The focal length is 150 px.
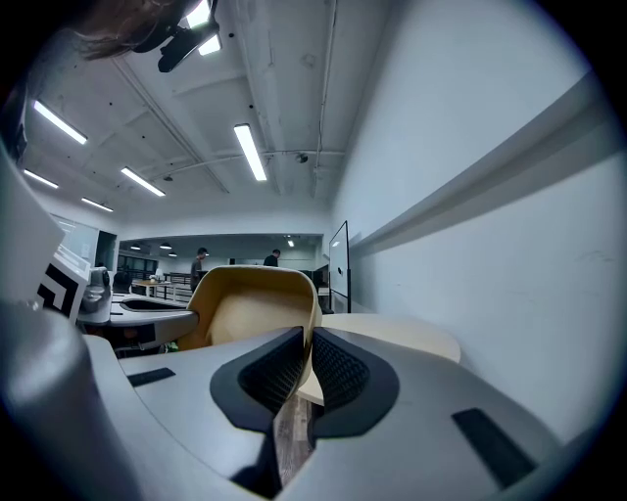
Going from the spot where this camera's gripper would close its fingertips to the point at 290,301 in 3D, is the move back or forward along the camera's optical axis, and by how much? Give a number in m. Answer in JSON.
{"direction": "forward", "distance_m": 0.050}

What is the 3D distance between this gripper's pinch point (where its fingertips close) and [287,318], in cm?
5.2

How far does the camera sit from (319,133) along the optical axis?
5.892ft

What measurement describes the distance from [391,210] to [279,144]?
2.286m

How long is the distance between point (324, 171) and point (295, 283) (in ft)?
10.427

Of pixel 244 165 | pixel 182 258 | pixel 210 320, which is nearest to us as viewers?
pixel 210 320

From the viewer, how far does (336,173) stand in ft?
9.451

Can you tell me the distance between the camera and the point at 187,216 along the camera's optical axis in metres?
3.410

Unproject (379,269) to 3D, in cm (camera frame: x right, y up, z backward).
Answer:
(75.5, -20.6, -154.2)

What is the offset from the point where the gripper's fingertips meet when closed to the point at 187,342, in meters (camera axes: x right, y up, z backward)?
(-0.156, -0.068, -0.033)

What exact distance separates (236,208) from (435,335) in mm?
4356

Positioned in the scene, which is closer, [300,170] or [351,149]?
[351,149]

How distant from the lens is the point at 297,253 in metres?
6.238

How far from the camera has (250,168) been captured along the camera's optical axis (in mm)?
2971

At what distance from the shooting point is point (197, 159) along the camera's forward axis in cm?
235.8

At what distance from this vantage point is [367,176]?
1466 millimetres

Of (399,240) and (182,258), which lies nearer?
(399,240)

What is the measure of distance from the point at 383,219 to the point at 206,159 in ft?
11.770

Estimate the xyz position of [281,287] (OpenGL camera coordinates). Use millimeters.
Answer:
(-34, -41, -161)

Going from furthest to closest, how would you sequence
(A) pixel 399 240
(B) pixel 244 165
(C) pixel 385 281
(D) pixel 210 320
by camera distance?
(B) pixel 244 165, (C) pixel 385 281, (A) pixel 399 240, (D) pixel 210 320

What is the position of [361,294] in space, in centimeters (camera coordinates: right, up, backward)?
(72.2, -61.9, -200.6)

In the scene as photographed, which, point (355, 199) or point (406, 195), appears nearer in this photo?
point (406, 195)

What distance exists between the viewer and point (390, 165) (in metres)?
1.021

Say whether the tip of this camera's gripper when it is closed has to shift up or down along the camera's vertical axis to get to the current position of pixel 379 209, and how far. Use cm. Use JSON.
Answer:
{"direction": "up", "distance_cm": 43.2}

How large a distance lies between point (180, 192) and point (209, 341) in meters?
5.496

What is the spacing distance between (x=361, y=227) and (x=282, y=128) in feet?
6.651

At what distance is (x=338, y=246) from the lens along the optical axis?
6.911 ft
